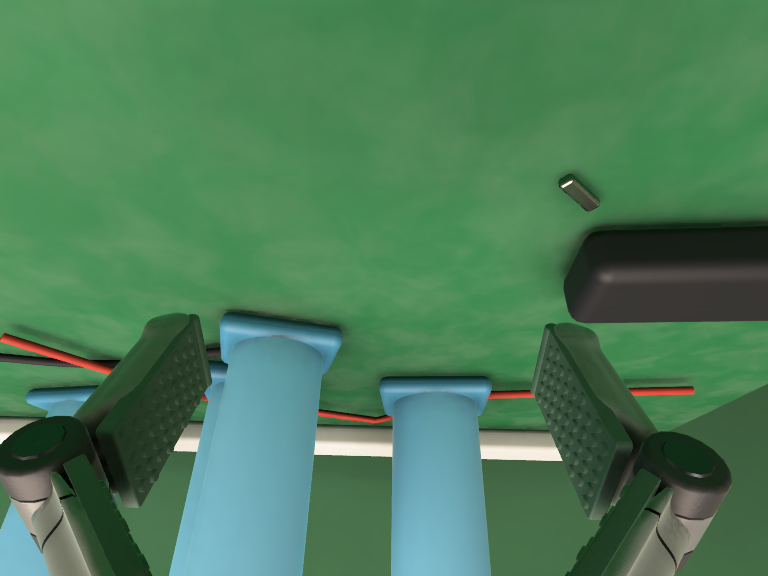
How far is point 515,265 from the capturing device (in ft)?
0.945

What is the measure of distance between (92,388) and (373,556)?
16.94 inches

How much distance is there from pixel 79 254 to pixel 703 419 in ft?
2.910

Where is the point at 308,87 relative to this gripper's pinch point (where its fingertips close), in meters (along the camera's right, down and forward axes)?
(-0.027, -0.099, 0.050)

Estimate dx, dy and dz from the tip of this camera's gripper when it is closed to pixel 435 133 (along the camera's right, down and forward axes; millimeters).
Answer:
(26, -87, 68)

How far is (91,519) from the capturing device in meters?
0.074

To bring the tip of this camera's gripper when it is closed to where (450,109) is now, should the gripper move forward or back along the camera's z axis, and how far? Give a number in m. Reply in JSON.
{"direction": "forward", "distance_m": 0.057}

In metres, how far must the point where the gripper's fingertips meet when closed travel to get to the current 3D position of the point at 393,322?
0.223

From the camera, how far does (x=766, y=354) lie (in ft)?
1.289

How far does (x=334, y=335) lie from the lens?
35.4cm

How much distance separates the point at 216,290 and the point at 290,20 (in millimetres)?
204

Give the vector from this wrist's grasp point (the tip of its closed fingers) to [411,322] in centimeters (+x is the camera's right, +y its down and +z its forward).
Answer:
(2.5, 0.8, 22.2)

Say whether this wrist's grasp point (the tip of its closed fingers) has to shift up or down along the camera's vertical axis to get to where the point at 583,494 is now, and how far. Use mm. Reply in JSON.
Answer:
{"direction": "down", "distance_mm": 28}

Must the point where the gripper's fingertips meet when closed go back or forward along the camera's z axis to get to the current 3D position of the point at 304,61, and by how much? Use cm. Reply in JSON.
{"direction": "forward", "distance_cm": 4.0}

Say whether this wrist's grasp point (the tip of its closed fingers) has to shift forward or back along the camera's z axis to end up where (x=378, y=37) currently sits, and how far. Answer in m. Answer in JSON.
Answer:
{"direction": "forward", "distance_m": 0.032}

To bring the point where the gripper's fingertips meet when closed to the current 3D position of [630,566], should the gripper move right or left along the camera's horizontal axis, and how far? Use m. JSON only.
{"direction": "right", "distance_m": 0.041}

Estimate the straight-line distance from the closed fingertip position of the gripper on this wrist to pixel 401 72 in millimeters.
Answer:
112

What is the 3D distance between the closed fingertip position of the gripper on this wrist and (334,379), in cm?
34.3

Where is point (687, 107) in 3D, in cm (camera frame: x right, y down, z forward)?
(12.5, -7.4, 18.9)

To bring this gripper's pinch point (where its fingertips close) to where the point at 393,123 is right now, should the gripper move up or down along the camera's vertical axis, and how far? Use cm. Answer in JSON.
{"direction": "up", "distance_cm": 9.0}
